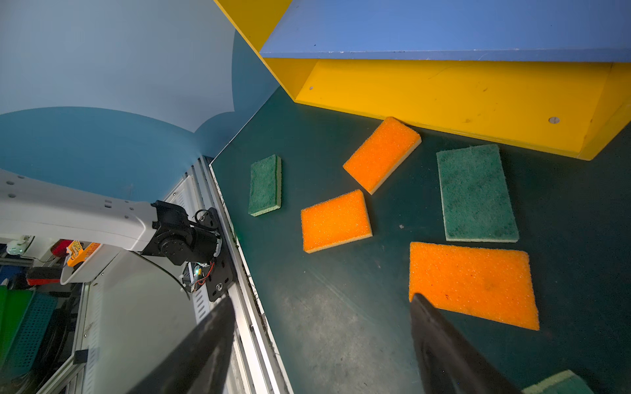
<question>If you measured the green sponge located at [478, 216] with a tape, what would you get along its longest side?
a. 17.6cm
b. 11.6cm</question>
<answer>b</answer>
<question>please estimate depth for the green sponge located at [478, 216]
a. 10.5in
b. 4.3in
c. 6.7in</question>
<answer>a</answer>
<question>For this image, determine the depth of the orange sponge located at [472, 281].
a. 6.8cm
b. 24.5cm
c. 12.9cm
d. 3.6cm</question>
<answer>b</answer>
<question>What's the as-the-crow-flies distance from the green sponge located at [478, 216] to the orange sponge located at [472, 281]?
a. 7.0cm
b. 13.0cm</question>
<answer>a</answer>
